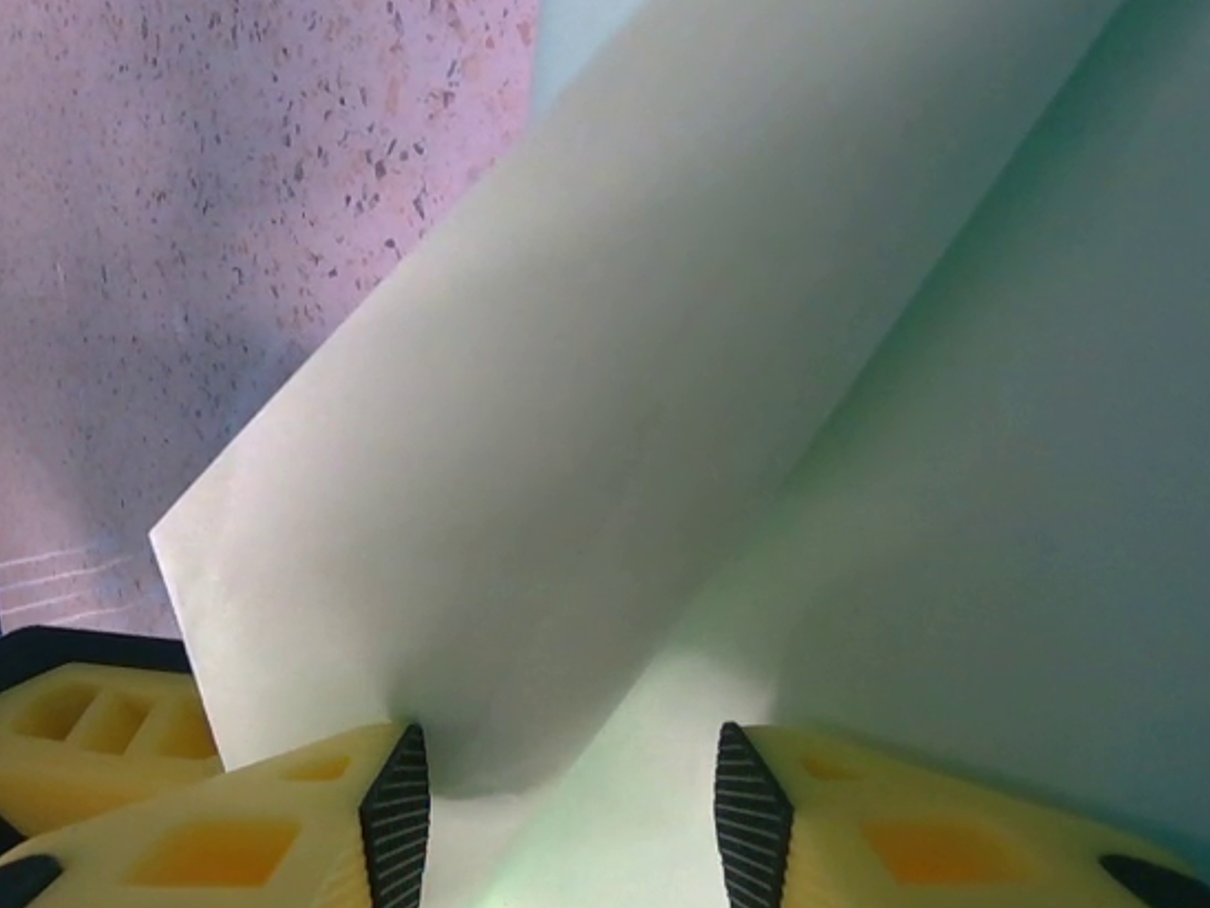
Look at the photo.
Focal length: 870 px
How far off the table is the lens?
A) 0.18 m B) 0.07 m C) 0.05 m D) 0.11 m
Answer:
B
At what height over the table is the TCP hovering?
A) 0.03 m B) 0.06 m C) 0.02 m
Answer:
C
